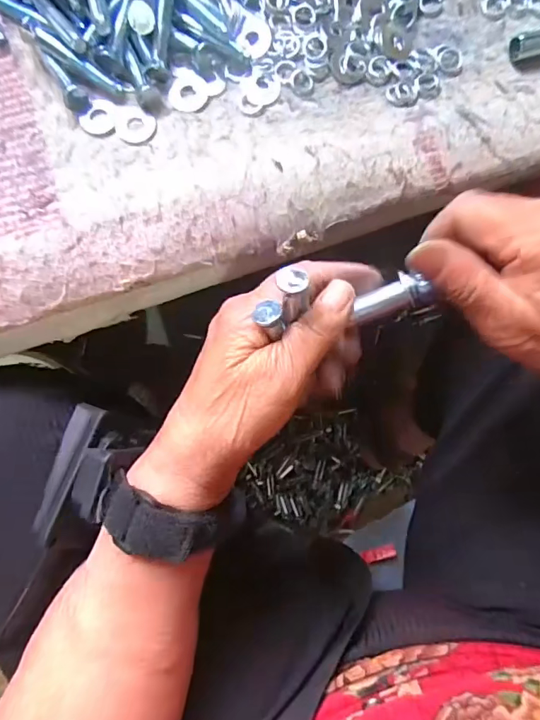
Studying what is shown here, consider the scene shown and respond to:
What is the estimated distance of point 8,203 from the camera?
0.233 meters

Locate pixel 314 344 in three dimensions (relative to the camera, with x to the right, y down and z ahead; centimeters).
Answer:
(1.9, -0.7, 19.7)

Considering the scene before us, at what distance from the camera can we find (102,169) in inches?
9.58

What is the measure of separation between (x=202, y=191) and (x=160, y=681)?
0.801ft

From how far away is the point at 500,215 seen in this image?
190mm

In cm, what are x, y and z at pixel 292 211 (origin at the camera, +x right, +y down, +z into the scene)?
(1.2, -8.0, 24.2)

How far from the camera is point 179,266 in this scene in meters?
0.240

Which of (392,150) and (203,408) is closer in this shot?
(203,408)

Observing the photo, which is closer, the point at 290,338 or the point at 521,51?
the point at 290,338

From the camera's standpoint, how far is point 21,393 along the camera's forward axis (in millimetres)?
251

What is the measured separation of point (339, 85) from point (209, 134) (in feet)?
0.273

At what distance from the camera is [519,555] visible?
1.085ft

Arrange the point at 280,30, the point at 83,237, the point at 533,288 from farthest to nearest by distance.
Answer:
the point at 280,30 > the point at 83,237 > the point at 533,288

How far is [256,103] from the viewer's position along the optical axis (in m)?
0.254

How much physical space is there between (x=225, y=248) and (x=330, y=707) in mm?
260

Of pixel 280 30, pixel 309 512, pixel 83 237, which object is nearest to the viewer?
pixel 83 237

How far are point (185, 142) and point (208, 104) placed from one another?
1.07 inches

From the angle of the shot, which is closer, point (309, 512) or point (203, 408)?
point (203, 408)

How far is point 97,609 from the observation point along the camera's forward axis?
203 mm

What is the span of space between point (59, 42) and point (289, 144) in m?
0.133

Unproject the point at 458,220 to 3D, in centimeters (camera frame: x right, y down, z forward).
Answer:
(8.4, -6.2, 20.0)

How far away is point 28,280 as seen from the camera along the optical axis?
0.226m

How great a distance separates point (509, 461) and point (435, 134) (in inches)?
9.52
